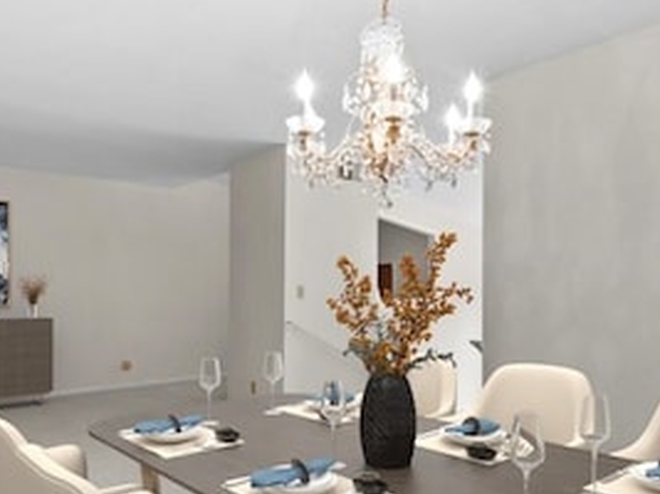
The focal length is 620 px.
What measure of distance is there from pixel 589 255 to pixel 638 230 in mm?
286

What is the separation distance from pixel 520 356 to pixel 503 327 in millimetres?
208

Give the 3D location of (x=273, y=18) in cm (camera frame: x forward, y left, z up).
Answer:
(305, 26, 108)

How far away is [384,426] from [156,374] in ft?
20.4

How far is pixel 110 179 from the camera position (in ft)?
23.3

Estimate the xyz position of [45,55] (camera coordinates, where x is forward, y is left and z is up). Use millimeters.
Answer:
(3523, 1519, 1019)

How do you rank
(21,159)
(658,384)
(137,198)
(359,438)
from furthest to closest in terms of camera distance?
(137,198), (21,159), (658,384), (359,438)

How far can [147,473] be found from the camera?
2.18 meters

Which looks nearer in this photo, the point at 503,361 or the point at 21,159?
the point at 503,361

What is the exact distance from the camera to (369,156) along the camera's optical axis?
231 cm

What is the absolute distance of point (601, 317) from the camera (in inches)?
122

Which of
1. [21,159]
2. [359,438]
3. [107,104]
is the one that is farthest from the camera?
[21,159]

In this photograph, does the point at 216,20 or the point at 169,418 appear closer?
the point at 169,418

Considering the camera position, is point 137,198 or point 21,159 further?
point 137,198

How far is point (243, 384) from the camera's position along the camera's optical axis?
5820mm

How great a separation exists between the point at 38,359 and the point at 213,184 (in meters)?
3.00

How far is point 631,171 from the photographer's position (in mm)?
3020

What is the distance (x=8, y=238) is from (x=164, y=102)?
312cm

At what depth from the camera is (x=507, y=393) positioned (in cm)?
242

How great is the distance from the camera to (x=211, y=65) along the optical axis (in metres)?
3.65

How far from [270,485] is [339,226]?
14.8ft

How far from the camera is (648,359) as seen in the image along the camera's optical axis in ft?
9.54

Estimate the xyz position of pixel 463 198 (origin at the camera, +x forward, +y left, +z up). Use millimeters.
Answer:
(7003, -1542, 528)
